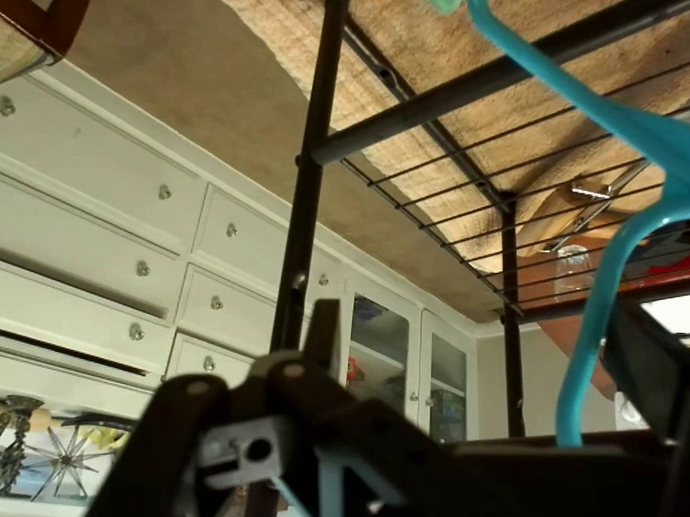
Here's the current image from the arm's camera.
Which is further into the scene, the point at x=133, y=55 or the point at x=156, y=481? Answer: the point at x=133, y=55
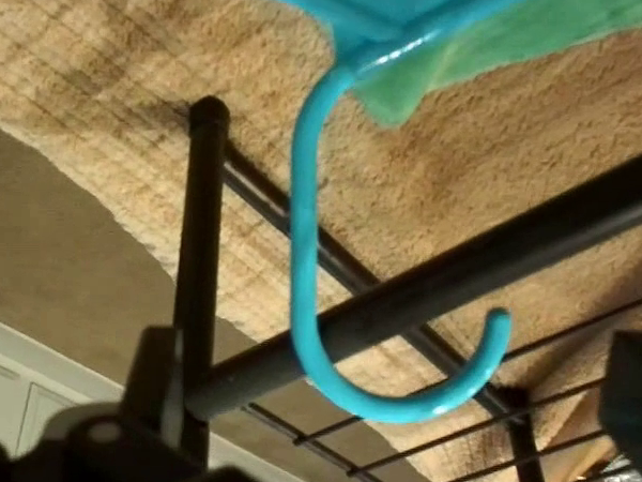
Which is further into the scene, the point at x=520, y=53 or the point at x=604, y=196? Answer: the point at x=520, y=53
